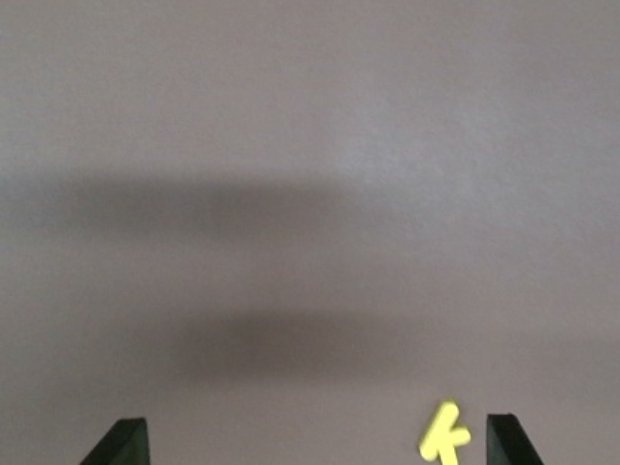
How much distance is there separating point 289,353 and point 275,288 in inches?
1.40

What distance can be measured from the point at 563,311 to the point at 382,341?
0.099 m

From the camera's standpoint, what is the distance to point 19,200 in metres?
0.307

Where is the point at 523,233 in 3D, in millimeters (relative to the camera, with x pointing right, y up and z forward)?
(114, 0, 298)

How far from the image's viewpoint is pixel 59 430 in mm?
317

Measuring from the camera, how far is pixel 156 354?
1.021 feet

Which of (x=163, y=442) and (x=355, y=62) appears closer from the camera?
(x=355, y=62)

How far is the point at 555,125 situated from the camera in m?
0.292

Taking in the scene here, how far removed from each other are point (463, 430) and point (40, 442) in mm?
225

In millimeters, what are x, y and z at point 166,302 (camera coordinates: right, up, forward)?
(-75, -37, 308)

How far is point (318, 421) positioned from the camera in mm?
311

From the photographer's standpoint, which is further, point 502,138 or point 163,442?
point 163,442

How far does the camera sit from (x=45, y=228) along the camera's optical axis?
30.8 cm

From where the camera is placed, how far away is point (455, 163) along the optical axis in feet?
0.973

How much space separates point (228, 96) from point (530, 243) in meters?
0.177

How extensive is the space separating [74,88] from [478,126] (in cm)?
21.0

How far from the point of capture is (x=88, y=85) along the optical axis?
0.300 m

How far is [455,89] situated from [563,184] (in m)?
0.077

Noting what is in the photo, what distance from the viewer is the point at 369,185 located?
299mm

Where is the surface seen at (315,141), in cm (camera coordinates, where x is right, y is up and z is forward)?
(0.3, 4.7, 29.8)
